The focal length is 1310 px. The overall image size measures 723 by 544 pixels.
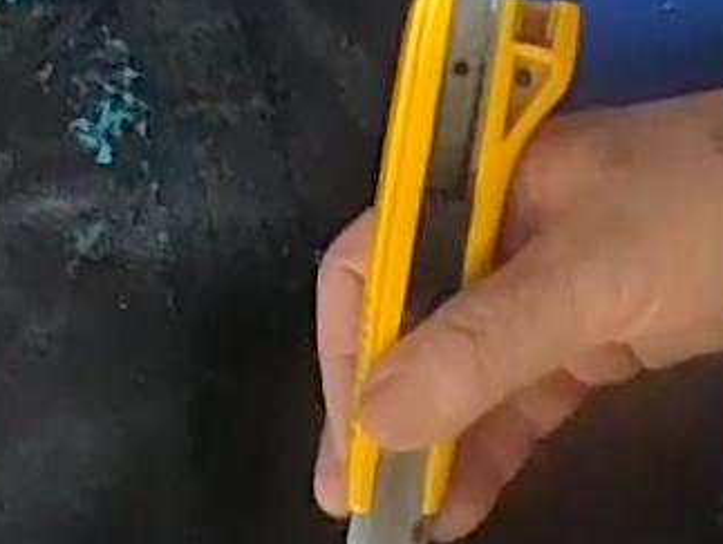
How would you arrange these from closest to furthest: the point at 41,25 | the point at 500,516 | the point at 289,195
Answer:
1. the point at 500,516
2. the point at 289,195
3. the point at 41,25

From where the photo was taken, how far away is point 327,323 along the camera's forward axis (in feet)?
1.06

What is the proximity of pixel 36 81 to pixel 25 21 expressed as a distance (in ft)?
0.09

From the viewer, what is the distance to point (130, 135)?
398 mm

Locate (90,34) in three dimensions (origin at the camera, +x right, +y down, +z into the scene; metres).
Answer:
(-0.086, -0.075, 0.421)

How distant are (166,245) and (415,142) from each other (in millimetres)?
108

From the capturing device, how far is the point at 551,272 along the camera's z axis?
11.45 inches

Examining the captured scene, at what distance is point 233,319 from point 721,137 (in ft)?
0.48

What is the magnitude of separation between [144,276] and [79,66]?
7.9 centimetres

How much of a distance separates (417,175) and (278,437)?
0.286ft

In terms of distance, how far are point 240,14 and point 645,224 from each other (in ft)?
0.59

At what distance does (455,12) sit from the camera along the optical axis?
30.4 cm

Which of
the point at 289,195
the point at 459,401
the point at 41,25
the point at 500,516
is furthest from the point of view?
the point at 41,25

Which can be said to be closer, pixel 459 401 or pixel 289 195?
pixel 459 401

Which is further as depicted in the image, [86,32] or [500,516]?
[86,32]

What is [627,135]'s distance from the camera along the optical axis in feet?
1.00

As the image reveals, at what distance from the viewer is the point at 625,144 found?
302mm

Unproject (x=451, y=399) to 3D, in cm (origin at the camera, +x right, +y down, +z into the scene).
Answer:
(2.0, 2.9, 29.1)

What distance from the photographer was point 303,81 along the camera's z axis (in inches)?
15.77

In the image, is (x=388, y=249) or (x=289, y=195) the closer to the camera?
(x=388, y=249)

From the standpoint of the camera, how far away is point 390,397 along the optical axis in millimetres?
294

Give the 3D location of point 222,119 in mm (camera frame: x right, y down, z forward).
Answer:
(-42, -46, 403)

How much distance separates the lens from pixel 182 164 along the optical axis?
0.39 meters
